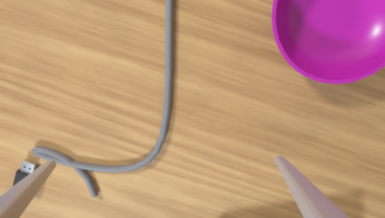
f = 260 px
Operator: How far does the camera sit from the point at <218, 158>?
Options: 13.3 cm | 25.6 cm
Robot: 25.6 cm
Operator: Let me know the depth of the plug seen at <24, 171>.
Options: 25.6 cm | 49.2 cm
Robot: 25.6 cm
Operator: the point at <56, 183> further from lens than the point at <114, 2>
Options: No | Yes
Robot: Yes
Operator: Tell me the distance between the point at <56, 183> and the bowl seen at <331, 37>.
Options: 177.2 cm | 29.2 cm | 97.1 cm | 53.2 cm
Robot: 29.2 cm
